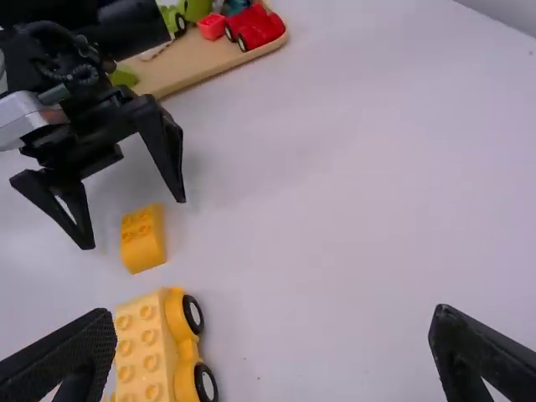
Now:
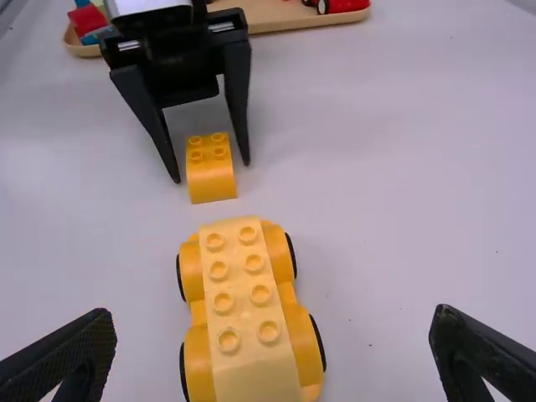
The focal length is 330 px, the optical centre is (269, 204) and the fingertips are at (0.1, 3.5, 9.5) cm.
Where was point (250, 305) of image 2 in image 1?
[143, 372]
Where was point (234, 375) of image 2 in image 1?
out of view
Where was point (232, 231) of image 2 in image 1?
[136, 311]
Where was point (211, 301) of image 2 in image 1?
[118, 373]
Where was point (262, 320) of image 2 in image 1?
[149, 383]
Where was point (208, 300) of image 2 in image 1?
[116, 372]
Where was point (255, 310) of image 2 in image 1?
[146, 375]
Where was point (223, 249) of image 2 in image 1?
[129, 327]
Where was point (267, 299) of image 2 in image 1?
[154, 365]
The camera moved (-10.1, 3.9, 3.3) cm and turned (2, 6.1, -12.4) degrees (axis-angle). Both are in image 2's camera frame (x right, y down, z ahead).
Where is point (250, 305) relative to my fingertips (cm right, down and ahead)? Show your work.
Match in image 1: (143, 372)
Lens distortion: small
Corrected for the turn = (143, 372) rotated by (-2, -6.1, 12.4) degrees = (61, 359)
Disparity in x = 61 − 250 = -189 px
Pixels from centre = 61 − 269 = -208 px
Depth = (focal length × move right − pixels from centre × move ahead) ÷ disparity = (330 × (-10.1) − (-208) × 3.3) ÷ (-189) = (-3333 − (-686.4)) ÷ (-189) = -2646.6 ÷ (-189) = 14.0 cm
Right of the camera = (x − centre x) × depth ÷ focal length = (250 − 269) × 14.0 ÷ 330 = -0.8 cm
Down from the camera = (y − centre y) × depth ÷ focal length = (305 − 204) × 14.0 ÷ 330 = 4.3 cm
From the fingertips = (right, down, depth) − fingertips = (-0.8, 4.3, 14.0) − (0.1, 3.5, 9.5) = (-0.9, 0.8, 4.5) cm
Between the fingers? no
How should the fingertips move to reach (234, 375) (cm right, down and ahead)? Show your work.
Match in image 1: out of view, so can't triangulate
Depth ≈ 12.3 cm
Right of the camera = (x − centre x) × depth ÷ focal length = (234 − 269) × 12.3 ÷ 330 = -1.3 cm
Down from the camera = (y − centre y) × depth ÷ focal length = (375 − 204) × 12.3 ÷ 330 = 6.4 cm
From the fingertips = (right, down, depth) − fingertips = (-1.3, 6.4, 12.3) − (0.1, 3.5, 9.5) = (-1.4, 2.9, 2.8) cm
Between the fingers? no
